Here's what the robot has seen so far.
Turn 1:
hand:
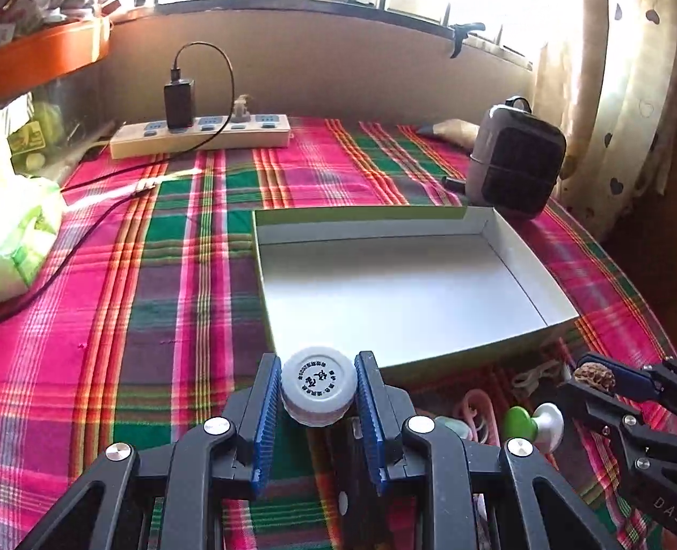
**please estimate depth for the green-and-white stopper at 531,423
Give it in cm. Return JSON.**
{"result_cm": 15.3}

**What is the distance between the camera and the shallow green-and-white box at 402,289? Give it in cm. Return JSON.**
{"result_cm": 25.5}

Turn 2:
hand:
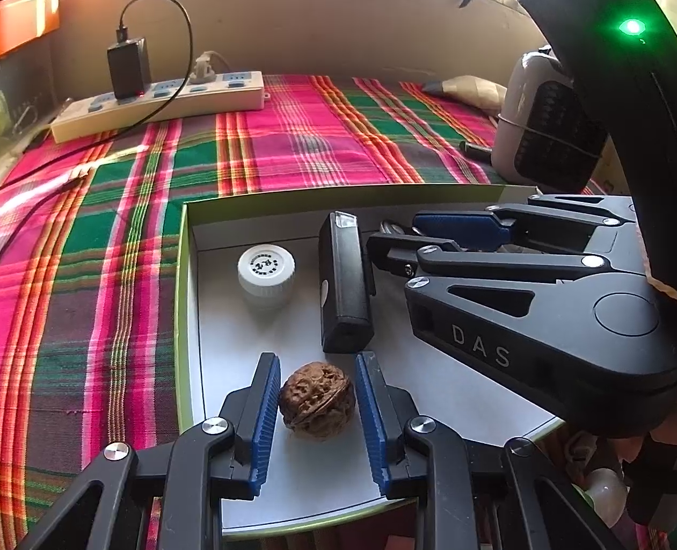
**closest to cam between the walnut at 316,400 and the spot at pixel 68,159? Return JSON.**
{"result": "walnut at 316,400"}

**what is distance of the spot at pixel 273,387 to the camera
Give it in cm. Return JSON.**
{"result_cm": 10.3}

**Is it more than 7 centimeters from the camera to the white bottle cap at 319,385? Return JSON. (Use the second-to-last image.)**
{"result": true}

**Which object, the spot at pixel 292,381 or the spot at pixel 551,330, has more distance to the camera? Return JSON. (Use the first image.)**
{"result": "spot at pixel 551,330"}

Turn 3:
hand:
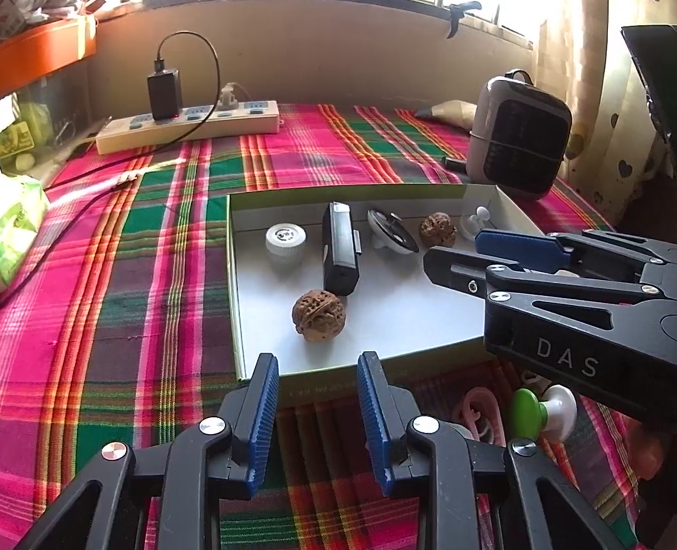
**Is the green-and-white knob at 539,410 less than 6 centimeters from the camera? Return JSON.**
{"result": false}

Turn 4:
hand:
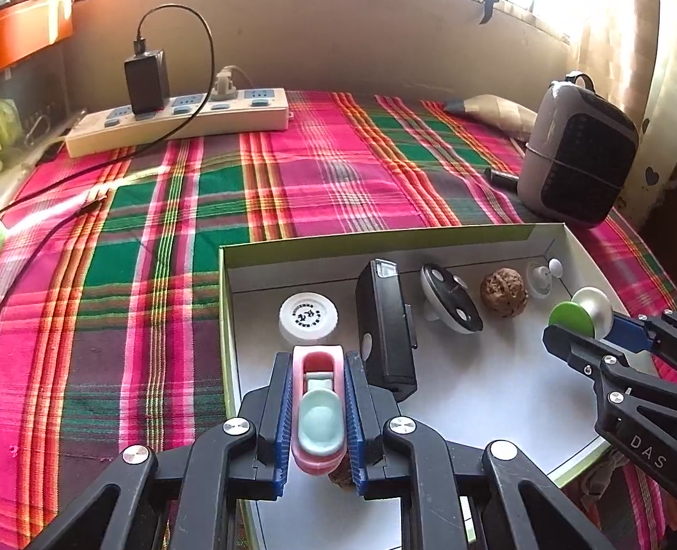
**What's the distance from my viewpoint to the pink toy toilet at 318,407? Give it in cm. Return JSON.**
{"result_cm": 10.1}

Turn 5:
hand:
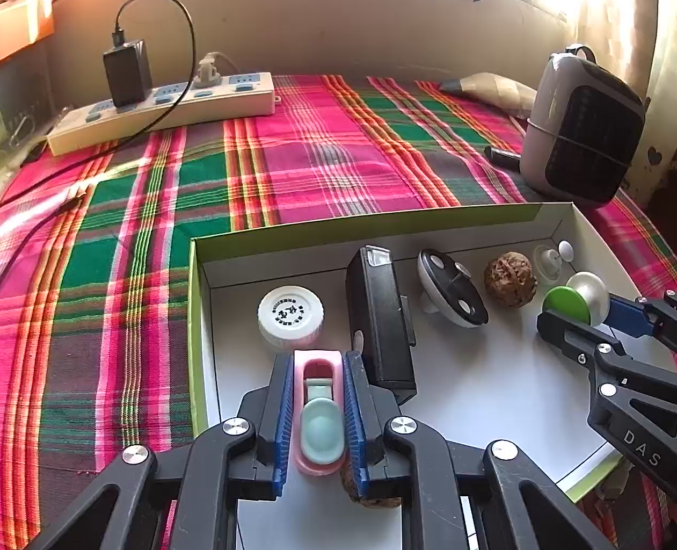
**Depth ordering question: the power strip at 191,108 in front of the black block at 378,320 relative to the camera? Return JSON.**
{"result": false}

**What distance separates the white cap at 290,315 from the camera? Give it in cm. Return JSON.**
{"result_cm": 13.0}

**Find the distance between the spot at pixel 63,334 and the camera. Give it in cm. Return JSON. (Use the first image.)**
{"result_cm": 17.2}

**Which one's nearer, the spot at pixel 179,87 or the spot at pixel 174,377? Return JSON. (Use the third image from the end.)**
{"result": "spot at pixel 174,377"}

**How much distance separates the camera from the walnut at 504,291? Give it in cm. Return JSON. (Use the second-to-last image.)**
{"result_cm": 16.8}

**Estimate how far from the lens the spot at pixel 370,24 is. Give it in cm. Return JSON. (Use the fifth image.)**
{"result_cm": 39.9}

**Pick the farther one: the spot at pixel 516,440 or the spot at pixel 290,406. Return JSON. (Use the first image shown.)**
{"result": "spot at pixel 290,406"}

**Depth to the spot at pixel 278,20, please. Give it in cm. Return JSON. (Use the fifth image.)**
{"result_cm": 36.9}

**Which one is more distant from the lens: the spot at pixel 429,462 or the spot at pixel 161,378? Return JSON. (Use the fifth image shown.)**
{"result": "spot at pixel 161,378"}

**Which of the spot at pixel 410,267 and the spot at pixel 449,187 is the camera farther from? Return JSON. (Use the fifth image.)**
{"result": "spot at pixel 449,187"}

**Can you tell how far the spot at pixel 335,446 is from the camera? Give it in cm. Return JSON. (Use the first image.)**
{"result_cm": 16.3}

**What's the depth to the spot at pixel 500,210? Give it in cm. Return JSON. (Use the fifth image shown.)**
{"result_cm": 17.2}

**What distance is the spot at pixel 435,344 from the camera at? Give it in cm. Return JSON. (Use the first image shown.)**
{"result_cm": 22.2}

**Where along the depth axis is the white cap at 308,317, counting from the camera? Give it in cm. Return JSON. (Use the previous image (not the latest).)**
{"result_cm": 14.7}

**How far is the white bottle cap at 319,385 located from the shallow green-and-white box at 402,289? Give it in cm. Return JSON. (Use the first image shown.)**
{"result_cm": 16.1}

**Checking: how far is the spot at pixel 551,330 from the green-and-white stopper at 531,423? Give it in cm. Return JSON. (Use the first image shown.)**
{"result_cm": 8.8}

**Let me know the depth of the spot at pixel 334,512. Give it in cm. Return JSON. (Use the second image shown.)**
{"result_cm": 9.9}

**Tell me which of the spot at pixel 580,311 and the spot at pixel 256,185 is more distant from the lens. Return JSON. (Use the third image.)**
{"result": "spot at pixel 256,185"}

